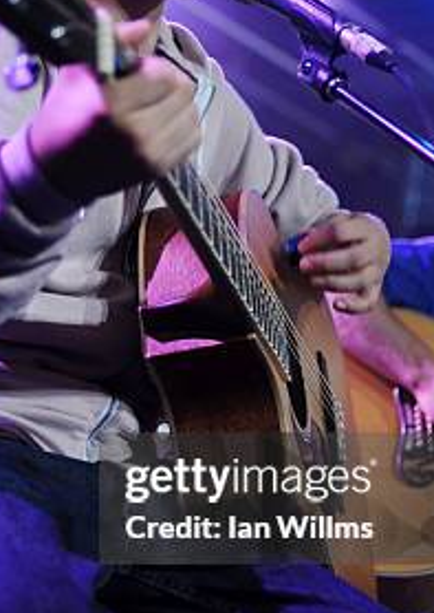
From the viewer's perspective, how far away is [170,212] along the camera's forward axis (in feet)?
5.75

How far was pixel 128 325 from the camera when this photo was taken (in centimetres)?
186

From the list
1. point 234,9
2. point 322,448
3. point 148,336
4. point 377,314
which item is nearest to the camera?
point 148,336

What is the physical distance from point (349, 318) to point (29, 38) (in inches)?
60.3

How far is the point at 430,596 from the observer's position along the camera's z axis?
8.13 feet

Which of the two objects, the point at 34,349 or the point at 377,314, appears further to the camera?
the point at 377,314

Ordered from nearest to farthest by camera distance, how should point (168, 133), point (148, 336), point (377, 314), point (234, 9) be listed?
1. point (168, 133)
2. point (148, 336)
3. point (377, 314)
4. point (234, 9)

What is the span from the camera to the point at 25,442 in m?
1.72

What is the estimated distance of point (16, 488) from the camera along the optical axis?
63.1 inches

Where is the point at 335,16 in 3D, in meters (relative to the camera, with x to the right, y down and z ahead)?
(0.23, -0.56, 2.26)

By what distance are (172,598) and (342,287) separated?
2.23ft

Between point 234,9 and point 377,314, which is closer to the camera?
point 377,314

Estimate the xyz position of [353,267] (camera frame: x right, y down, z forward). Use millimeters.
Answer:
(248, -71, 2128)

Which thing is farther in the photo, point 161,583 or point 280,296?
point 280,296

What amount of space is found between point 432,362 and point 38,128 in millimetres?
1554

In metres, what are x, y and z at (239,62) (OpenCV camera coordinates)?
(0.19, -2.14, 10.17)

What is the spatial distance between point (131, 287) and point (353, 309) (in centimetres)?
57

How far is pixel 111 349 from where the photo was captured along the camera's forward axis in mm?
1841

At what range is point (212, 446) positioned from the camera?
1752mm

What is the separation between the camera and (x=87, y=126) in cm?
130

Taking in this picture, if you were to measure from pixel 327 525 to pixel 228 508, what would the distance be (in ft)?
0.77

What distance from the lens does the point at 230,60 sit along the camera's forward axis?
32.9 feet

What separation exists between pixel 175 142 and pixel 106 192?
105 millimetres
